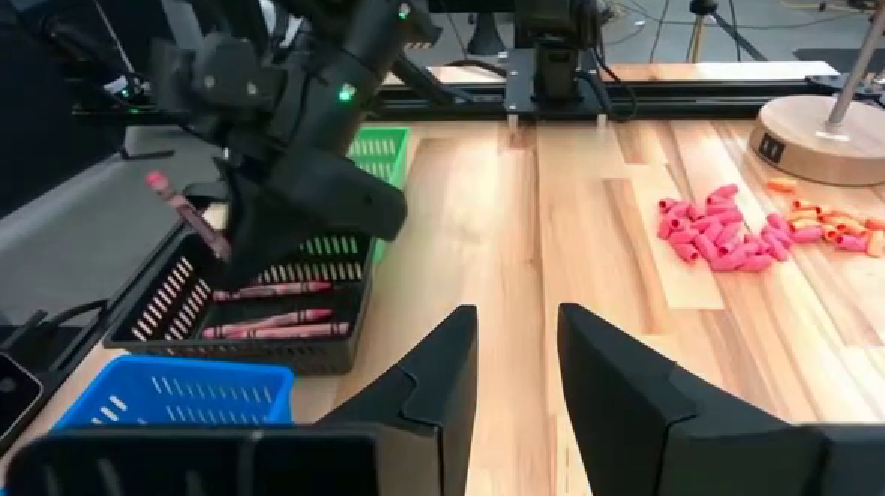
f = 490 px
Relative to the green basket seen at [378, 150], the pink crayon seen at [684, 250] is on the right in the image.
the black tray seen at [158, 322] is the destination; in depth from the camera, the green basket seen at [378, 150] goes closer
If the green basket seen at [378, 150] were picked up and set down at the black tray seen at [158, 322], it would have traveled across the image to the left.
The magenta crayon seen at [272, 289] is offset from the black tray seen at [158, 322], in the camera's directions, by 5.6 centimeters to the right, 1.7 centimeters up and 5.3 centimeters forward.
Toward the black tray seen at [158, 322], the green basket seen at [378, 150] must move in the image in this vertical direction: down.
Along the image's vertical axis, the green basket seen at [378, 150] is displaced from the pink crayon seen at [684, 250] in this direction: up.
